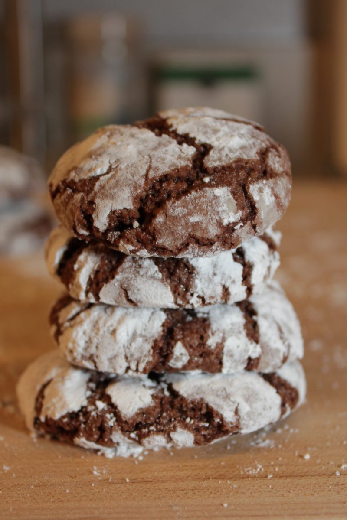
distance camera to the crackled chocolate cookie at pixel (x=152, y=405) (cm): 21
3D distance between the stack of cookies at pixel (x=168, y=287) and the crackled chocolate cookie at pixel (x=152, y=405) (cm): 3
the stack of cookies at pixel (x=168, y=287) distance to camera (cm): 21
